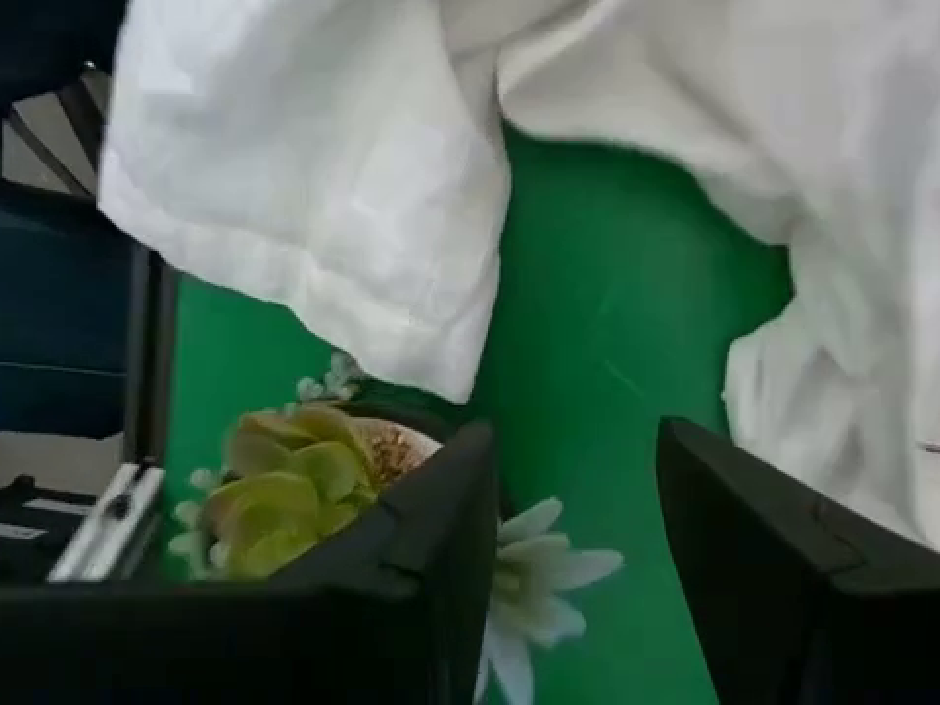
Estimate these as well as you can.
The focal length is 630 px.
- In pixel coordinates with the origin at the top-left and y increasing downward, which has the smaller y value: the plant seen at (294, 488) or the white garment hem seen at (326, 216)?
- The white garment hem.
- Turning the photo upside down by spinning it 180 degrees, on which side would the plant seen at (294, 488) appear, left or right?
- Right.
